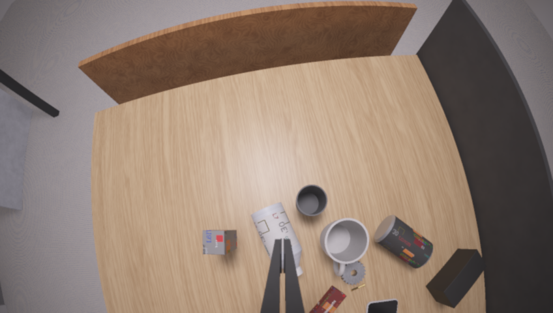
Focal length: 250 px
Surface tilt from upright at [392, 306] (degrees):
90 deg
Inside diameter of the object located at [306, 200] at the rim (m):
0.05m
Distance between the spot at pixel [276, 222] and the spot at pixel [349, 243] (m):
0.17m
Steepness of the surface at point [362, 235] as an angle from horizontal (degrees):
88 deg
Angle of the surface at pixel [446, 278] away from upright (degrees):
0 deg
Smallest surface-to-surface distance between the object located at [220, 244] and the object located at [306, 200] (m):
0.13m
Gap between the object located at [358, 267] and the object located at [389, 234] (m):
0.05m
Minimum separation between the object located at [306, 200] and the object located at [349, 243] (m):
0.03m
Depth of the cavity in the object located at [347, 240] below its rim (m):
0.09m
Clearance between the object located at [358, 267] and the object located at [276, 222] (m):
0.08m
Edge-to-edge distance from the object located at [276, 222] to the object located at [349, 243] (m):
0.04m
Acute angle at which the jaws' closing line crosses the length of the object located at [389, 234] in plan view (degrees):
36 deg
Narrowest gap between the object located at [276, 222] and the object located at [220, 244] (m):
0.04m
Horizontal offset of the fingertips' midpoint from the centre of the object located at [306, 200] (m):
0.08m
